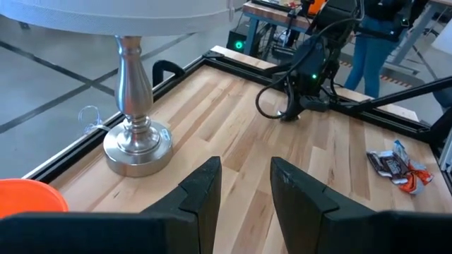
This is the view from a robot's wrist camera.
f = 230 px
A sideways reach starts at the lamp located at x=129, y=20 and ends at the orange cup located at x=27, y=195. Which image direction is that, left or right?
left
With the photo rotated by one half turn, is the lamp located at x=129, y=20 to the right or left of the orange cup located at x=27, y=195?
left
